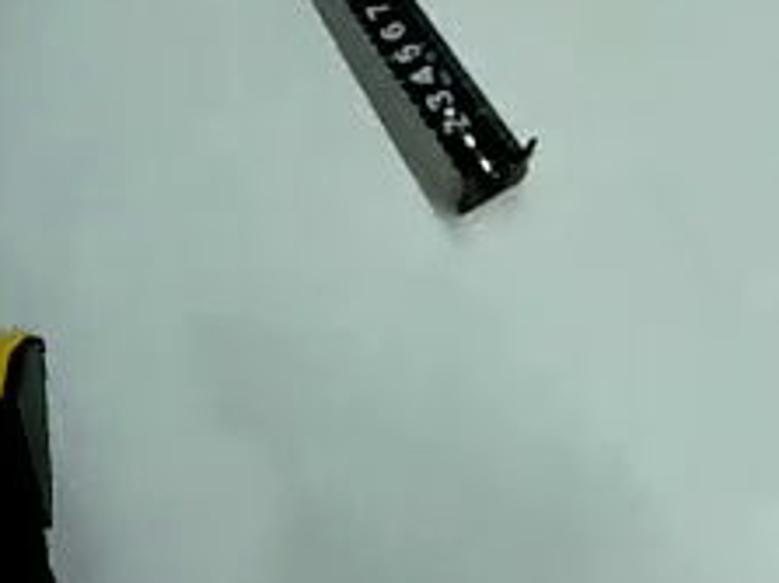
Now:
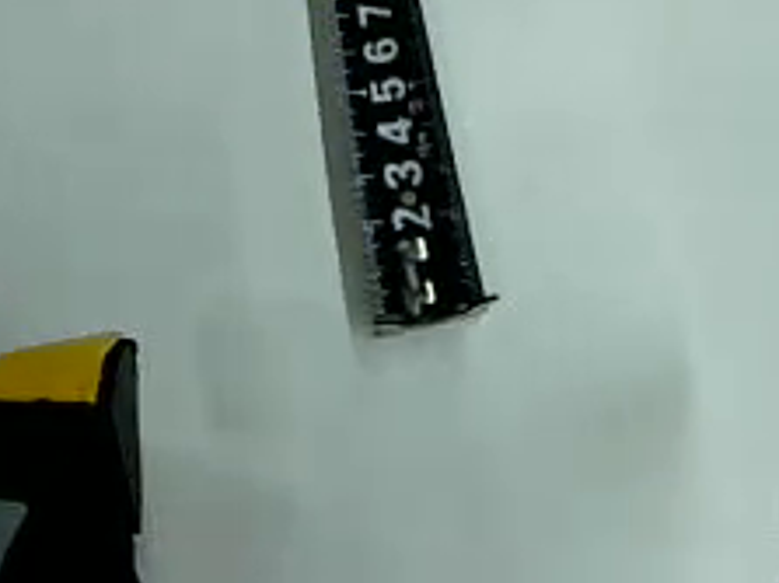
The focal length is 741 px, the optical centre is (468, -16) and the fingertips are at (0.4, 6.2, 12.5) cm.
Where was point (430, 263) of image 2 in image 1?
[478, 145]
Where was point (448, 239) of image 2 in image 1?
[486, 126]
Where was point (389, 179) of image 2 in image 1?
[432, 106]
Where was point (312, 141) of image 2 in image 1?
[361, 107]
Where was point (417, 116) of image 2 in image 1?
[435, 62]
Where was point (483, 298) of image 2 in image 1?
[523, 152]
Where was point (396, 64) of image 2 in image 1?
[407, 36]
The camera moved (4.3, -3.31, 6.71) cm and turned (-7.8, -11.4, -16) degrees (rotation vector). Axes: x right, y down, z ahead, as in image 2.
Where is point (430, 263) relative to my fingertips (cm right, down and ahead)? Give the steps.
Match in image 1: (478, 145)
Lens distortion: small
With the camera's turn undone = (478, 145) rotated by (7.8, 11.4, 16) degrees = (593, 62)
Shift in y = 62 − 263 = -201 px
Pixels from centre = 62 − (-16) = 78 px
Depth = (focal length × move down − pixels from centre × move ahead) ÷ shift = (741 × (-3.31) − 78 × 6.71) ÷ (-201) = (-2452.71 − 523.38) ÷ (-201) = -2976.09 ÷ (-201) = 14.8 cm
Right of the camera ≈ -0.8 cm
Down from the camera ≈ 5.9 cm
Offset = (right, down, depth) − fingertips = (-0.8, 5.9, 14.8) − (0.4, 6.2, 12.5) = (-1.2, -0.3, 2.3) cm
Between the fingers? no
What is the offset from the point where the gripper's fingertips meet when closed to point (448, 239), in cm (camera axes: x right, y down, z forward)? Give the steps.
Match in image 1: (486, 126)
Lens distortion: small
With the camera's turn undone = (486, 126) rotated by (7.8, 11.4, 16) degrees = (606, 46)
Shift in y = 46 − 239 = -193 px
Pixels from centre = 46 − (-16) = 62 px
Depth = (focal length × move down − pixels from centre × move ahead) ÷ shift = (741 × (-3.31) − 62 × 6.71) ÷ (-193) = (-2452.71 − 416.02) ÷ (-193) = -2868.73 ÷ (-193) = 14.9 cm
Right of the camera ≈ -0.4 cm
Down from the camera ≈ 5.4 cm
Offset = (right, down, depth) − fingertips = (-0.4, 5.4, 14.9) − (0.4, 6.2, 12.5) = (-0.8, -0.8, 2.4) cm
Between the fingers? no
